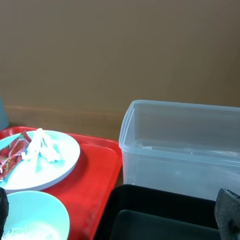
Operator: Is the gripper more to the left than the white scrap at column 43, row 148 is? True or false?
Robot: False
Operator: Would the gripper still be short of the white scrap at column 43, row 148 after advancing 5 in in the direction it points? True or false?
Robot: True
